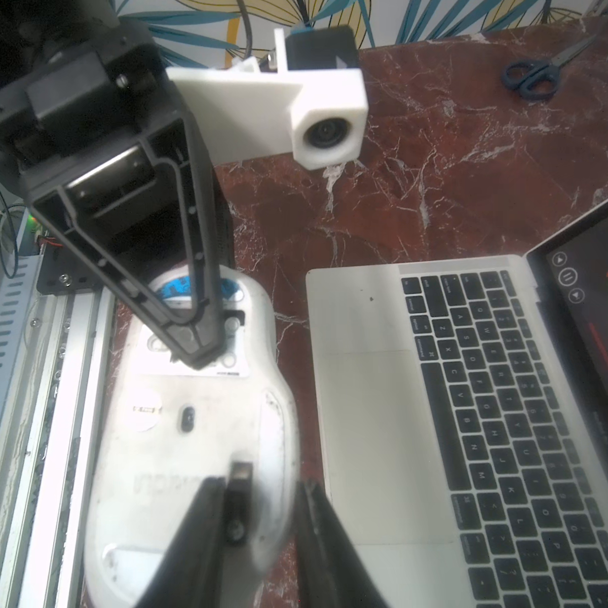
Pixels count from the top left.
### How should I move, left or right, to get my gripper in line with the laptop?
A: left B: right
B

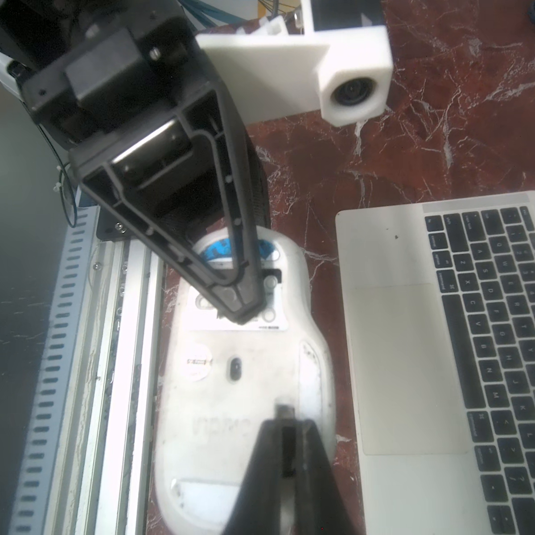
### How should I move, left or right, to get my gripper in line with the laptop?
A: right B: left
A

